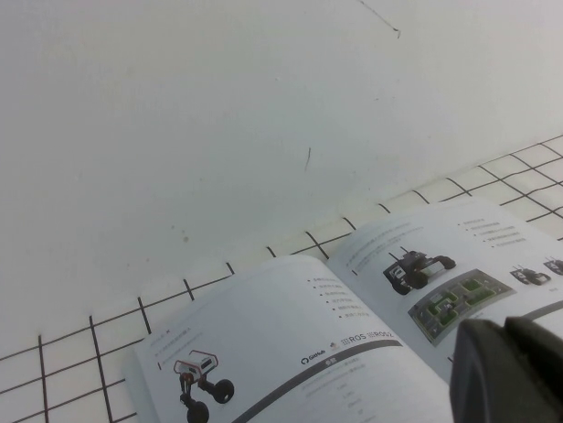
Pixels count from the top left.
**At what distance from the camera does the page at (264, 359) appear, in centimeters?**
44.1

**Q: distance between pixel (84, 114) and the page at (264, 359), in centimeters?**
25.0

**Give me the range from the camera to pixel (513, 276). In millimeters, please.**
475

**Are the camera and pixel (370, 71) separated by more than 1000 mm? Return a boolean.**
False

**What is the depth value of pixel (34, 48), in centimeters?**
41.9

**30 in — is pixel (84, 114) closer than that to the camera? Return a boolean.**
True

